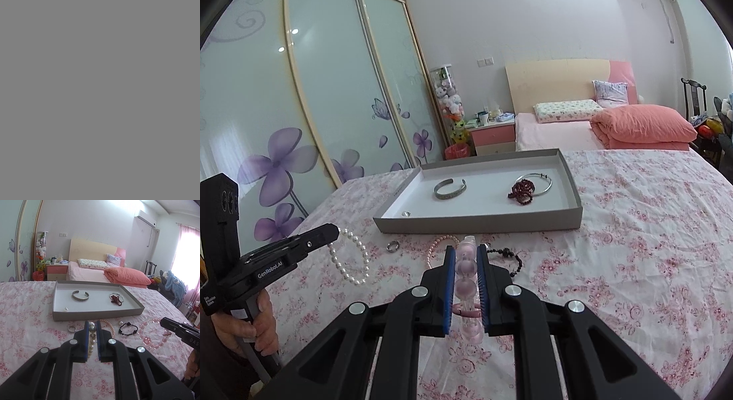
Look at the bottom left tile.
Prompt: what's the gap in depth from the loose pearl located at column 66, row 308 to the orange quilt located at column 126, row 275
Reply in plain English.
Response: The front-to-back separation from the loose pearl located at column 66, row 308 back to the orange quilt located at column 126, row 275 is 103.7cm.

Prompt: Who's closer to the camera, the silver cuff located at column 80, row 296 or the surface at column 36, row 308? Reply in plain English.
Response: In the comparison between the silver cuff located at column 80, row 296 and the surface at column 36, row 308, the closer to the camera is the surface at column 36, row 308.

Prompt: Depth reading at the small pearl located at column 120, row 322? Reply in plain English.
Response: The small pearl located at column 120, row 322 lies at roughly 28.3cm from the camera.

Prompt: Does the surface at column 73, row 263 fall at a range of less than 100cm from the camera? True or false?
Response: False

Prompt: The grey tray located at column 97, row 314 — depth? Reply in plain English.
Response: Seen from the camera, the grey tray located at column 97, row 314 lies at a depth of 26.9cm.

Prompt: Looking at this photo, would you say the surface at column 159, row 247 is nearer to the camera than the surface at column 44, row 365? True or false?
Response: False

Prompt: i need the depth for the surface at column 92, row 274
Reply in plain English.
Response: Seen from the camera, the surface at column 92, row 274 lies at a depth of 156.3cm.

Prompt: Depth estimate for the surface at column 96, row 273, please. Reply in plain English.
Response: Seen from the camera, the surface at column 96, row 273 lies at a depth of 164.5cm.

